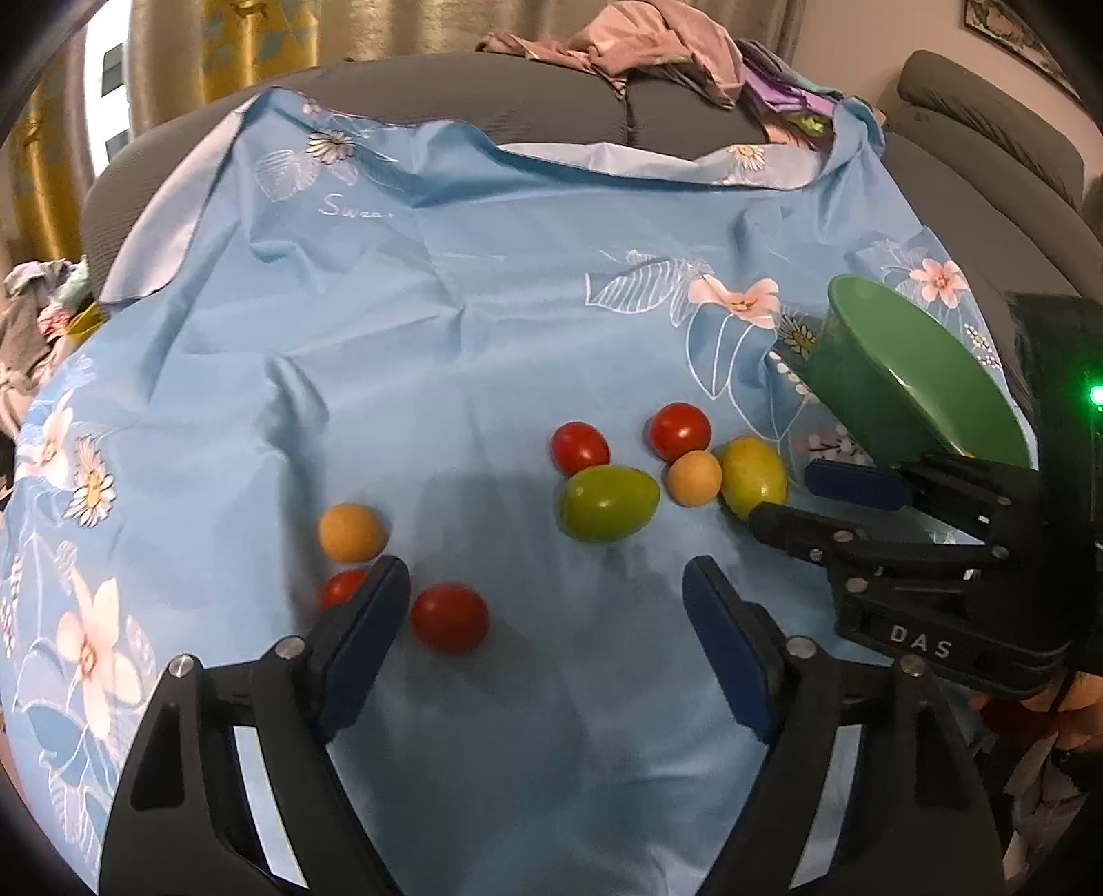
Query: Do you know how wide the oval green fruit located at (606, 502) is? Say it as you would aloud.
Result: Four centimetres.
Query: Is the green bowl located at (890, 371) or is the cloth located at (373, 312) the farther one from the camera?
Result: The cloth.
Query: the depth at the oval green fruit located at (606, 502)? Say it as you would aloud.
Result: Seventeen centimetres.
